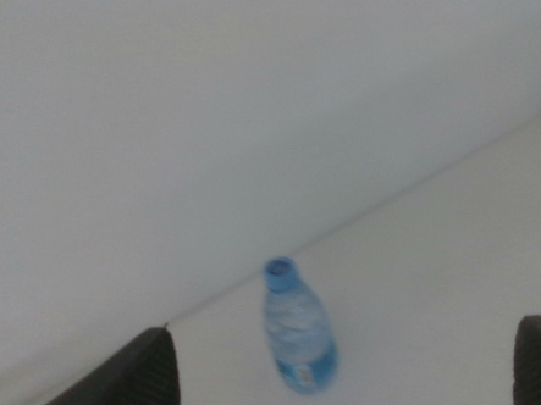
Q1. narrower than 20 cm, the bottle?
Options: No | Yes
A1. Yes

